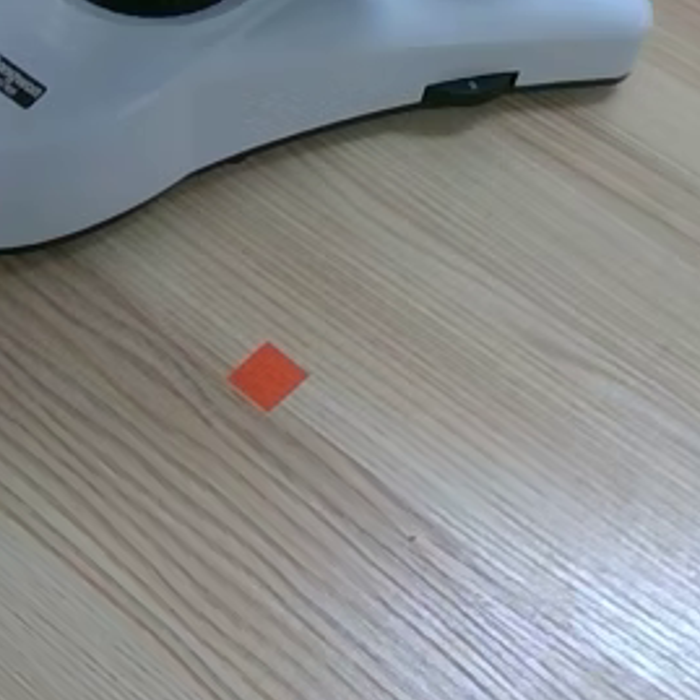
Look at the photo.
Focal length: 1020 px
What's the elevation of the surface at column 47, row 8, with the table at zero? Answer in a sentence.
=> Its height is 0.070 metres.
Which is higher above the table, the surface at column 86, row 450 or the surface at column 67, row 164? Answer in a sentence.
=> It's the surface at column 67, row 164.
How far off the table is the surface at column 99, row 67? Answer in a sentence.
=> Its height is 0.066 metres.
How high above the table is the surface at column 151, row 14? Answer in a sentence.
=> It's 0.077 metres up.
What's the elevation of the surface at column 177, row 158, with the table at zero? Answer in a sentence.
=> It's 0.032 metres up.
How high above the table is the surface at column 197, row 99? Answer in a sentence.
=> Its height is 0.055 metres.
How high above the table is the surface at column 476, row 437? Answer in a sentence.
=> It's 0.000 metres up.
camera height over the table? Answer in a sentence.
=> The camera is at 0.308 metres.
